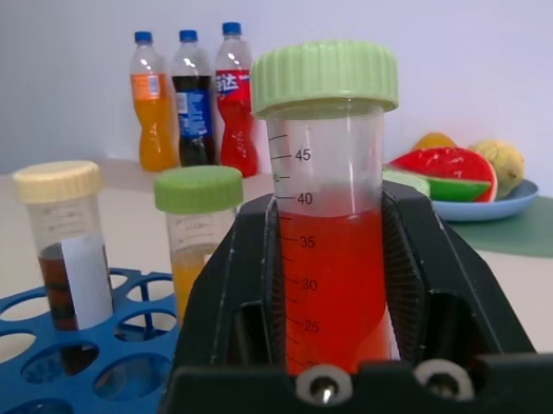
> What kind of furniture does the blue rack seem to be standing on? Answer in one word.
Table
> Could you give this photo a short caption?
Gripper holding a tube of red liquid
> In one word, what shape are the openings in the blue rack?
Round
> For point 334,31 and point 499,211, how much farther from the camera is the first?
191 mm
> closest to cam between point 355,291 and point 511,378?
Point 511,378
